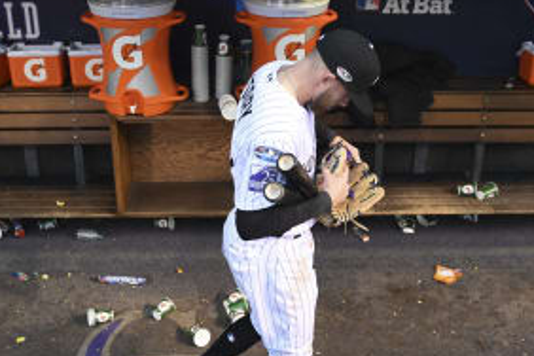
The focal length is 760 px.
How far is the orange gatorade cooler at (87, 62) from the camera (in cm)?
554.7
